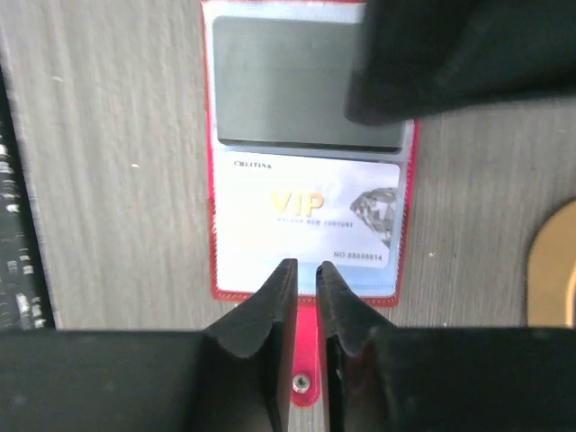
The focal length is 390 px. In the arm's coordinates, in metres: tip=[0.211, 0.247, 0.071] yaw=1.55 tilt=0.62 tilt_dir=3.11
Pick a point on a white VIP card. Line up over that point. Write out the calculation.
White VIP card: at (307, 209)
Going straight down, the gripper lands at: (304, 231)
Offset right in the picture ≈ 0.001 m
Offset up in the picture ≈ 0.012 m
Picture right, in the arm's axes = (cos(yaw), sin(yaw)) = (cos(1.55), sin(1.55)) = (0.021, 1.000)
Picture up, in the arm's axes = (-sin(yaw), cos(yaw)) = (-1.000, 0.021)
Move = offset right × picture right + offset up × picture up = 0.001 × (0.021, 1.000) + 0.012 × (-1.000, 0.021) = (-0.012, 0.001) m
New position = tip + move = (0.211, 0.247) + (-0.012, 0.001) = (0.199, 0.248) m
Distance to move = √((-0.012)² + 0.001²) = 0.012 m
Lined up before the move (within 0.02 m)? 0.012 < 0.02, so yes
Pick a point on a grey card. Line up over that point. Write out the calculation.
Grey card: at (283, 58)
Going straight down, the gripper lands at: (304, 231)
Offset right in the picture ≈ -0.010 m
Offset up in the picture ≈ 0.081 m
Picture right, in the arm's axes = (cos(yaw), sin(yaw)) = (cos(1.55), sin(1.55)) = (0.021, 1.000)
Picture up, in the arm's axes = (-sin(yaw), cos(yaw)) = (-1.000, 0.021)
Move = offset right × picture right + offset up × picture up = -0.010 × (0.021, 1.000) + 0.081 × (-1.000, 0.021) = (-0.081, -0.008) m
New position = tip + move = (0.211, 0.247) + (-0.081, -0.008) = (0.130, 0.239) m
Distance to move = √((-0.081)² + (-0.008)²) = 0.081 m
Lined up before the move (within 0.02 m)? 0.081 ≥ 0.02, so no
